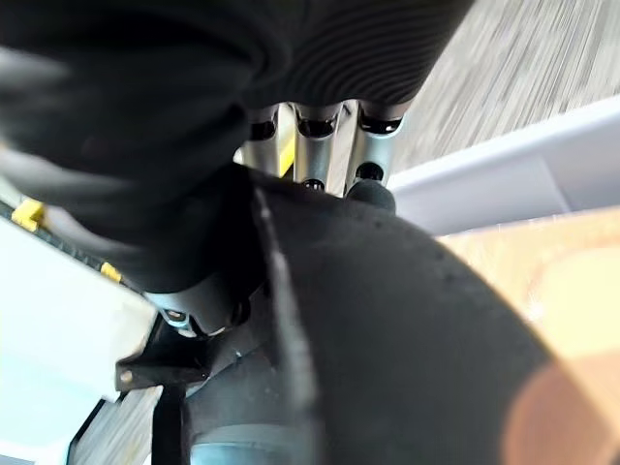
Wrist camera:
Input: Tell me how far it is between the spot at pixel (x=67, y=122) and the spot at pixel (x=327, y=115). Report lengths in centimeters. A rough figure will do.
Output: The distance is about 10cm.
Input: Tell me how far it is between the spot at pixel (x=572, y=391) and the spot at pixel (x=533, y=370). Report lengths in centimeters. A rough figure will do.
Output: The distance is about 6cm.
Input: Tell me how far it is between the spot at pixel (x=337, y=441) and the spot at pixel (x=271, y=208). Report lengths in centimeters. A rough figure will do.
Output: The distance is about 6cm.
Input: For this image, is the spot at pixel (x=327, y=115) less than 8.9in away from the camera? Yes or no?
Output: Yes.
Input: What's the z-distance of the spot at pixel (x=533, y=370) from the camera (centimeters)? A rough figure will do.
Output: 10cm from the camera.
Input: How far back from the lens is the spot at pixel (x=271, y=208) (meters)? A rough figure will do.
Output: It's roughly 0.09m from the lens.
